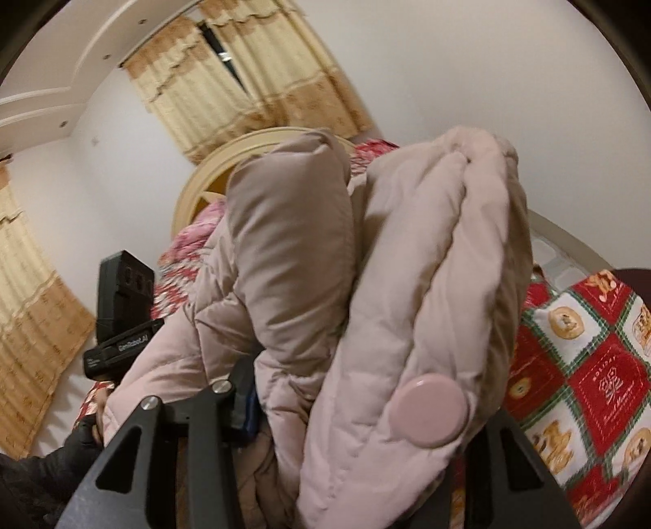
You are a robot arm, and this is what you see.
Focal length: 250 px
the surface at x=313, y=470 depth value:
63 millimeters
Euclidean distance the large pink button seen at x=427, y=411 to the surface at x=374, y=213:
67 millimeters
camera distance the surface at x=315, y=66 minus the large pink button seen at x=427, y=411:
1323 millimeters
closest to lens, the surface at x=221, y=153 or the surface at x=282, y=382:
the surface at x=282, y=382
depth of the surface at x=222, y=201:
1882 millimeters
depth to the surface at x=374, y=213:
87 millimeters
lens-to-surface at x=365, y=318 distance:
70 millimeters
